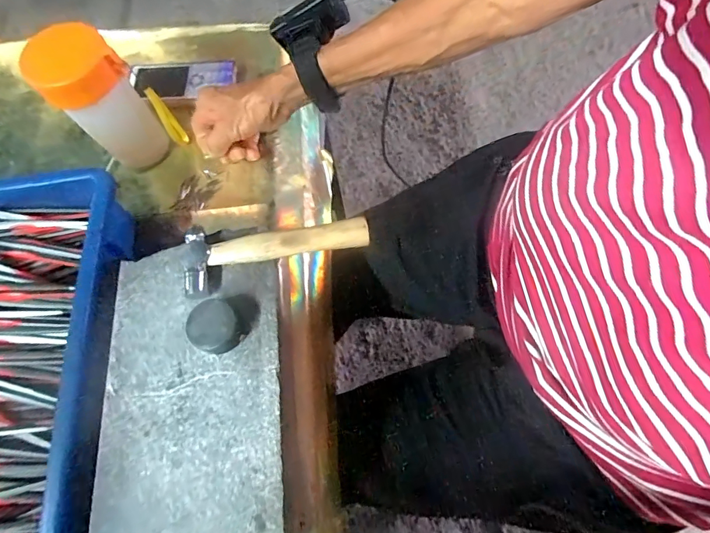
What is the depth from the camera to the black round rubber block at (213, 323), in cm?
32.0
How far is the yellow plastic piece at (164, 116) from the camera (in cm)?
44.3
